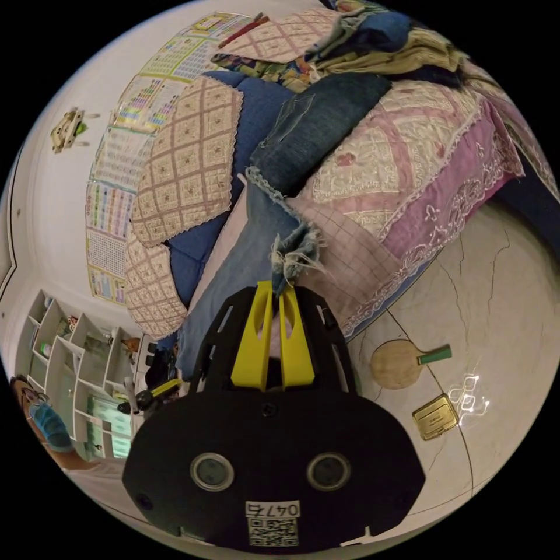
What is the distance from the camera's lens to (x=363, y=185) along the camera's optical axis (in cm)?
19.3

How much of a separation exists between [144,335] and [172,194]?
5.709 feet

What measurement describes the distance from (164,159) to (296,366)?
3.192ft

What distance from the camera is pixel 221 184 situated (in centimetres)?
61.4

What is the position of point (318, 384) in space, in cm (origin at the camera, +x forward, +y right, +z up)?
(5.8, 1.6, -4.1)

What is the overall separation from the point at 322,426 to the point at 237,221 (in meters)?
0.591

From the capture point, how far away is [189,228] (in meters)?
0.721

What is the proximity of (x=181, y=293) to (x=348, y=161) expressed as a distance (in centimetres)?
108.0

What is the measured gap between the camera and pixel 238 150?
1.762ft

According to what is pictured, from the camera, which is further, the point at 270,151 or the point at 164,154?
the point at 164,154

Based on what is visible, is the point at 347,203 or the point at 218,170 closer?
the point at 347,203

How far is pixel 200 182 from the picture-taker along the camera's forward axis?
23.73 inches

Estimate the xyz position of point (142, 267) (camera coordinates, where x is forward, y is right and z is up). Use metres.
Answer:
(0.849, -0.908, 0.103)

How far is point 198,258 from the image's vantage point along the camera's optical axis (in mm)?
885

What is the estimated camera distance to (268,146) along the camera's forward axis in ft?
1.017

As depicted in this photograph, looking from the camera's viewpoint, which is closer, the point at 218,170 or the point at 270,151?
the point at 270,151

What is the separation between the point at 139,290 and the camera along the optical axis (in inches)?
36.71

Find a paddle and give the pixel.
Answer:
(402, 363)
